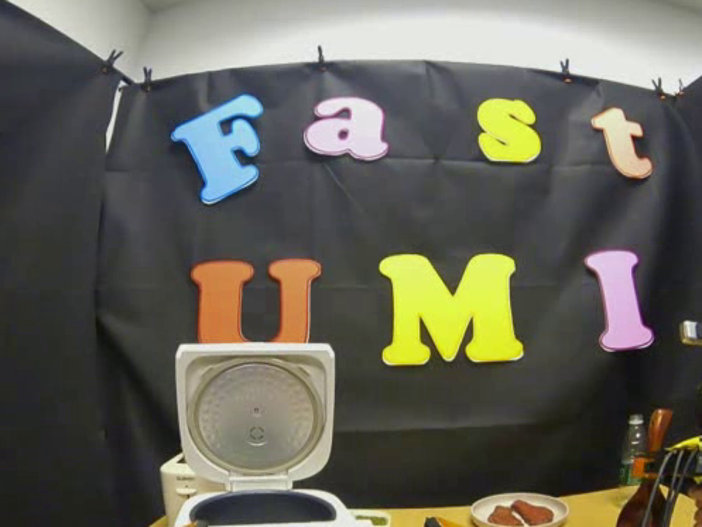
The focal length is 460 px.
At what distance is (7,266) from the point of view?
786 millimetres

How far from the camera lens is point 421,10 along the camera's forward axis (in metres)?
1.756

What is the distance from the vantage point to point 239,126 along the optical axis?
1216 millimetres

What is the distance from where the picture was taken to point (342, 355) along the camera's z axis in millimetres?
1054

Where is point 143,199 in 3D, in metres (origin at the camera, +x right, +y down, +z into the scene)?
(-0.558, -0.213, 1.129)

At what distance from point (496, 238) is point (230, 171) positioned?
0.733 meters

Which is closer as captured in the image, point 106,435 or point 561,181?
point 106,435

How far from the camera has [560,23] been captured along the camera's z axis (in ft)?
5.195

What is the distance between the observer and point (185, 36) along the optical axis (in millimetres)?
1831

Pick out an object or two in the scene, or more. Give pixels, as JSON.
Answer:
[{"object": "spoon", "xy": [647, 493]}]

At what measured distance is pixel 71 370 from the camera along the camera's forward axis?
2.957ft

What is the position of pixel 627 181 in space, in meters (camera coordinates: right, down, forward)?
(0.827, -0.312, 1.159)

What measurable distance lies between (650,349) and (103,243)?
1512 mm

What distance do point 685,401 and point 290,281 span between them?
45.86 inches

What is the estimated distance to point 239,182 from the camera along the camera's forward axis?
1.170 meters

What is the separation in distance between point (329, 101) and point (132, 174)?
24.02 inches

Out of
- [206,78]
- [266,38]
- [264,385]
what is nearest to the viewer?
[264,385]

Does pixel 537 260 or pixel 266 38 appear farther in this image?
pixel 266 38
